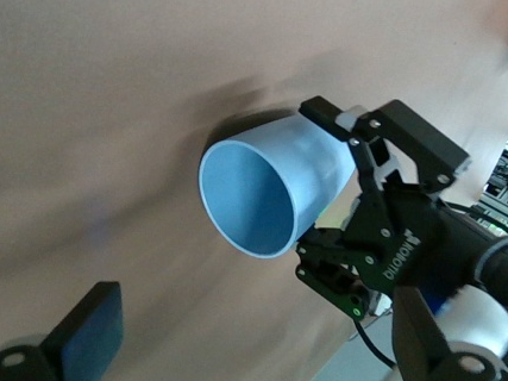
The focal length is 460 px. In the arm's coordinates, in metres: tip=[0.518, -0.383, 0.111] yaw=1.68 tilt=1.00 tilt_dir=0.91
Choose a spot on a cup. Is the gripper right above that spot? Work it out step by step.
Cup: at (292, 152)
Where the gripper would land: (83, 161)
Gap right in the image ≈ 0.100 m
Gap up in the image ≈ -0.036 m
Image right, in the arm's axes = (cos(yaw), sin(yaw)) = (cos(1.68), sin(1.68)) = (-0.109, 0.994)
Image up, in the arm's axes = (-sin(yaw), cos(yaw)) = (-0.994, -0.109)
Move = gap right × image right + gap up × image up = 0.100 × (-0.109, 0.994) + (-0.036) × (-0.994, -0.109) = (0.025, 0.103) m
Target = tip + move = (0.518, -0.383) + (0.025, 0.103) = (0.543, -0.280) m
Length of the move = √(0.025² + 0.103²) = 0.106 m
Lined up (within 0.02 m)? 0.106 ≥ 0.02, so no
